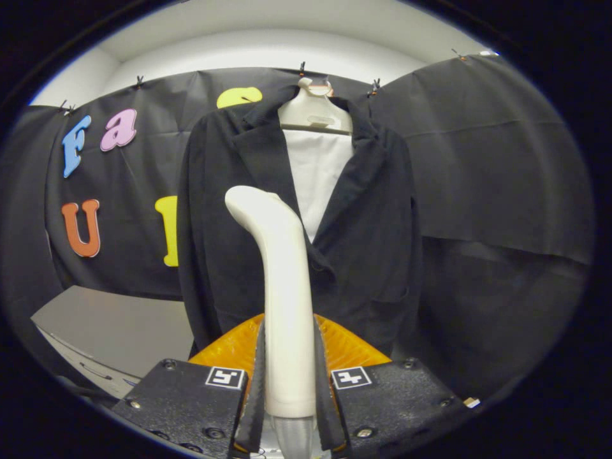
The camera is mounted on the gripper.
3D distance between the surface at 445,321 and the dark jacket @ 370,242	528 mm
the cream garment steamer @ 278,280 → the white panel @ 318,178 length	224 mm
depth reading for the white panel @ 318,178	302 mm
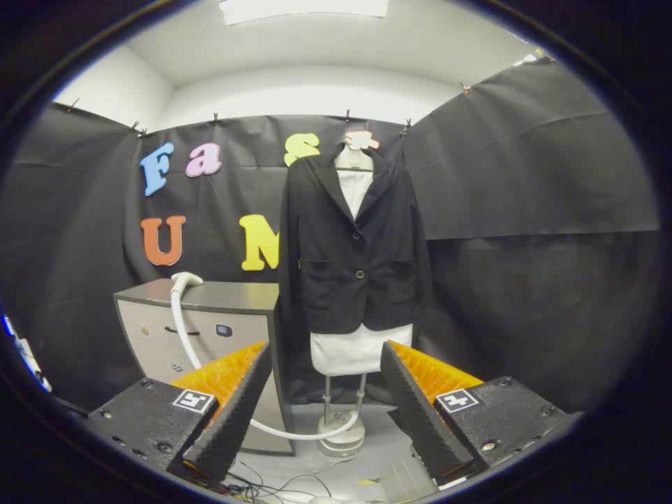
3D distance between the surface at 243,142 and the white dress form @ 360,350	1229 mm
the black buttoned jacket @ 355,244 → the grey box-shaped cabinet @ 213,329 length	473 mm
depth reading for the grey box-shaped cabinet @ 213,329	481 mm
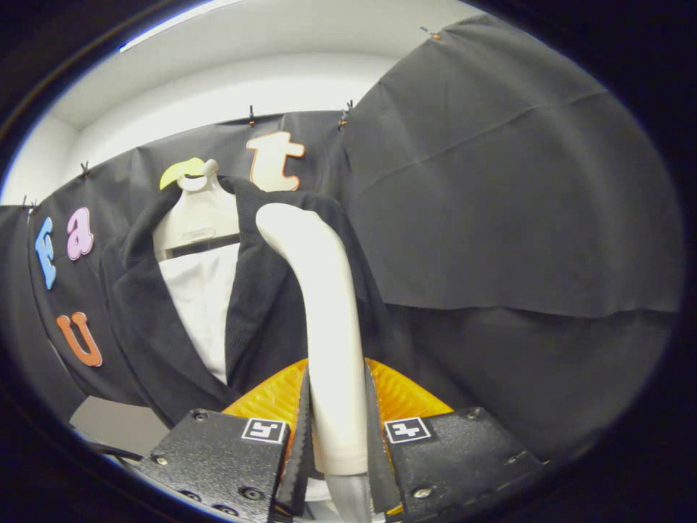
3D distance between the white shirt @ 202,298 and the pale bust form @ 197,211	128 mm
the garment steamer @ 324,304 → the surface at 414,421 length	80 mm
depth reading for the white shirt @ 202,298	231 mm
